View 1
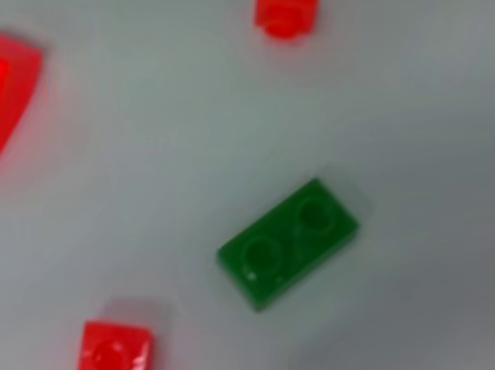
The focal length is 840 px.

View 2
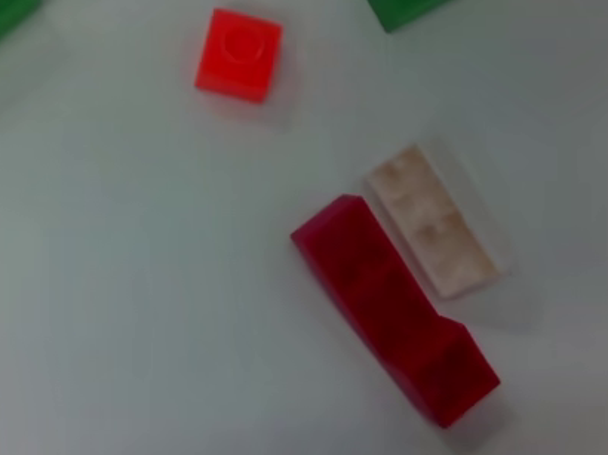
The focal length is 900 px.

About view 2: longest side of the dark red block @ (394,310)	5.1 centimetres
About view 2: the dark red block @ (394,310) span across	1.6 centimetres
